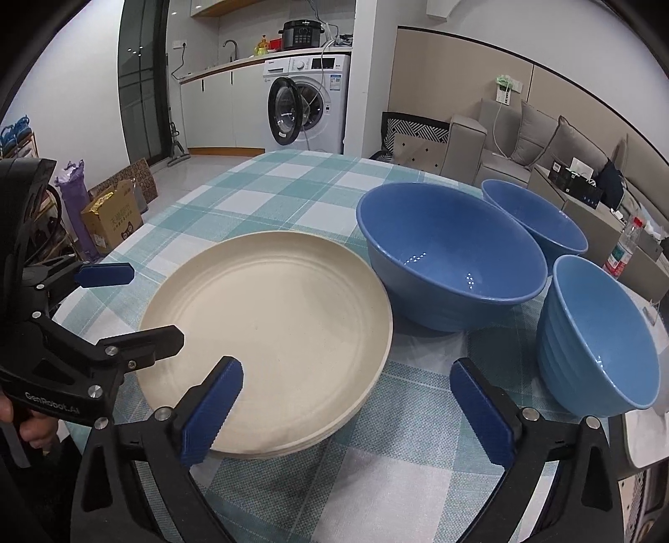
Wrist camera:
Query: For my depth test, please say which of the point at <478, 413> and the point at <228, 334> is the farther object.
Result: point at <228, 334>
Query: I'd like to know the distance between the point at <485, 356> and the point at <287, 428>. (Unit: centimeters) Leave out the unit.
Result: 17.7
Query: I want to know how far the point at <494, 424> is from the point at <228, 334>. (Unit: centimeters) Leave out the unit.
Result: 19.1
